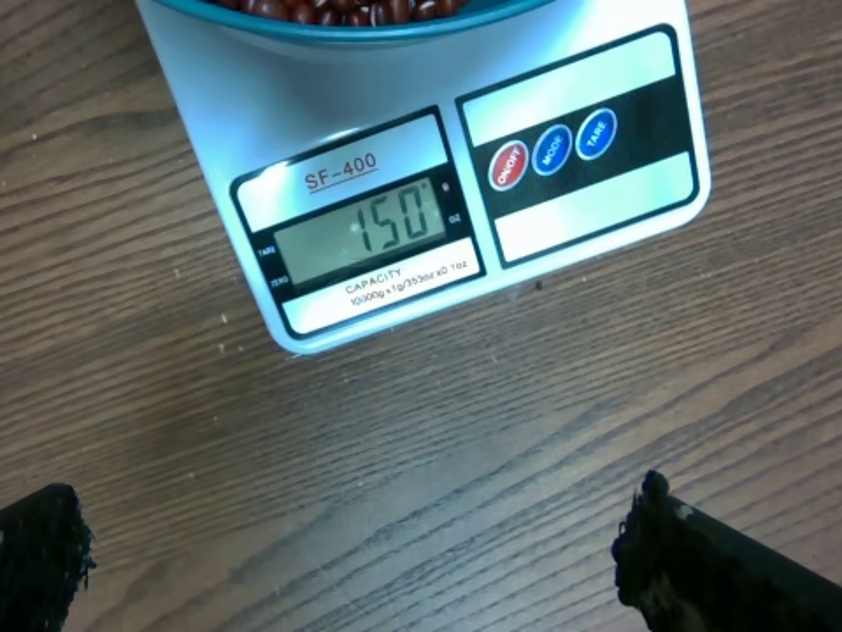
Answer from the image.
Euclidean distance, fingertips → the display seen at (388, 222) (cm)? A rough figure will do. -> 11 cm
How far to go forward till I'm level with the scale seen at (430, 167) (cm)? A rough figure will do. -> 11 cm
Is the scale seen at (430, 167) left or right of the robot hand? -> Right
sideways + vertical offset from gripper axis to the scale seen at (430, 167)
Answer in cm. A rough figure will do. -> 2 cm right, 4 cm up
